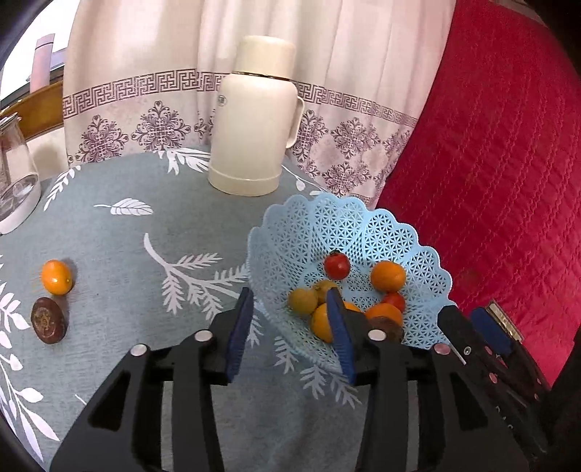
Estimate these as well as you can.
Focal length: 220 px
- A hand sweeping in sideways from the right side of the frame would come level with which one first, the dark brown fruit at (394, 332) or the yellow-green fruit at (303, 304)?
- The dark brown fruit
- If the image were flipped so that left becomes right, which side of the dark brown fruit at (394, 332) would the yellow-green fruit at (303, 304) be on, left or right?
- Right
